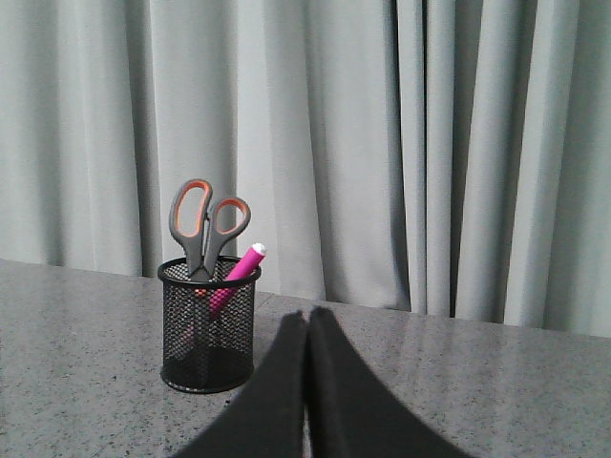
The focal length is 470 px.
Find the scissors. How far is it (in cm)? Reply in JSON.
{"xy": [200, 264], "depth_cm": 44.4}
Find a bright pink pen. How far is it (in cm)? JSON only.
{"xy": [246, 264], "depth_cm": 42.7}
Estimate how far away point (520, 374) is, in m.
0.447
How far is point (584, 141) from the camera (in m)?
0.560
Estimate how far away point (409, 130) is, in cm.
58.2
